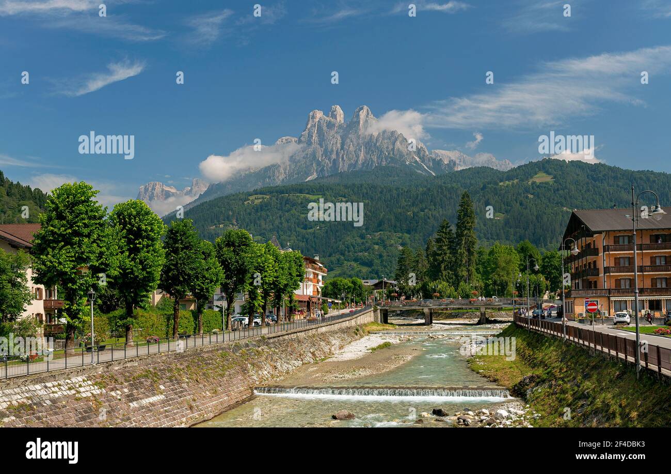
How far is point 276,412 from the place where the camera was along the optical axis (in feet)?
137

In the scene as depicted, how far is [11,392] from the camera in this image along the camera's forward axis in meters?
28.9

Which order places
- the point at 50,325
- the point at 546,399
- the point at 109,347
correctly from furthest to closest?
the point at 50,325, the point at 109,347, the point at 546,399

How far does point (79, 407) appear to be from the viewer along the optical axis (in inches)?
1248

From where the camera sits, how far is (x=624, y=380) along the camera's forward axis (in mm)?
29922

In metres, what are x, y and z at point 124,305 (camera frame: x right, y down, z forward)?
(-21.41, 6.90, 55.78)

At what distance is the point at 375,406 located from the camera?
42875mm

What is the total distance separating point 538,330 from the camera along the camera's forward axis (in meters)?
66.2

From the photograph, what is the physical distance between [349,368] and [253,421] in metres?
27.1

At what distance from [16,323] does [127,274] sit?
9.91 m

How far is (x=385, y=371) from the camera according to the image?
62500 mm

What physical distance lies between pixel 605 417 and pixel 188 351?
33.3 metres

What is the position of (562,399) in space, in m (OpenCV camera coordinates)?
(15.07, 10.78, 36.50)

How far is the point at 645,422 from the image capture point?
79.7 feet

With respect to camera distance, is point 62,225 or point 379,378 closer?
point 62,225

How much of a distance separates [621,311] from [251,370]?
5579cm

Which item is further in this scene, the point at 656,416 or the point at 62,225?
the point at 62,225

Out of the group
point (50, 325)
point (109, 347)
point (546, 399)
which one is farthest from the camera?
point (50, 325)

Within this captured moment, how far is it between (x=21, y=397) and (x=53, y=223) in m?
18.4

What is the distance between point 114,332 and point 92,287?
80.9 ft

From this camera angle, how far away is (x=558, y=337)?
53031 mm

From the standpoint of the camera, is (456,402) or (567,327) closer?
(456,402)

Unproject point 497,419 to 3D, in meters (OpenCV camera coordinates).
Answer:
(10.71, 12.02, 36.31)
